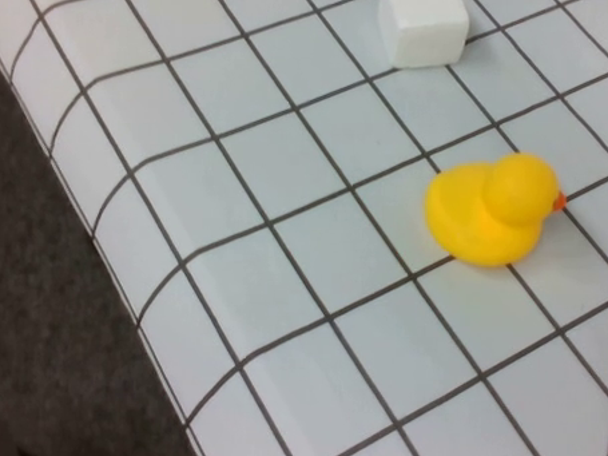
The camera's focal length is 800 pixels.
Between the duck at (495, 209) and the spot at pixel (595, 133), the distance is 4.1 inches.
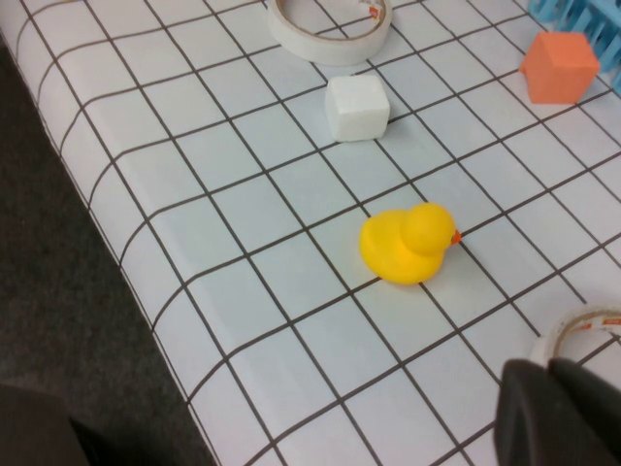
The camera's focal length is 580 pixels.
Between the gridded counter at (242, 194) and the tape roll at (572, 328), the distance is 8.1 inches.
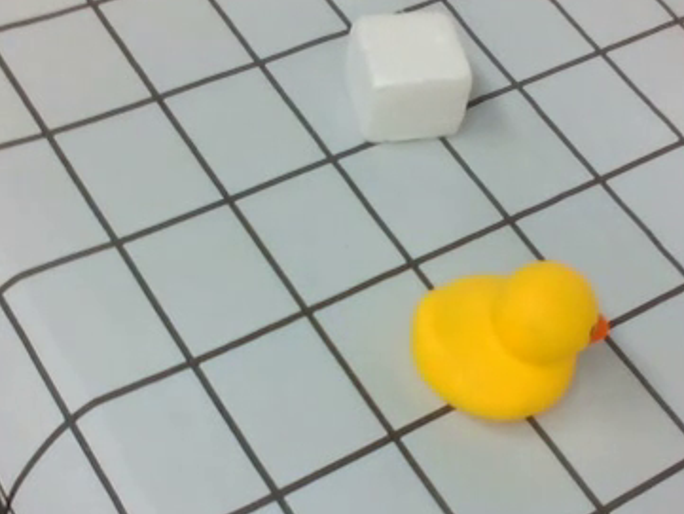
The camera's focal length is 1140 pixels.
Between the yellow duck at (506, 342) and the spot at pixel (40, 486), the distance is 5.5 inches.
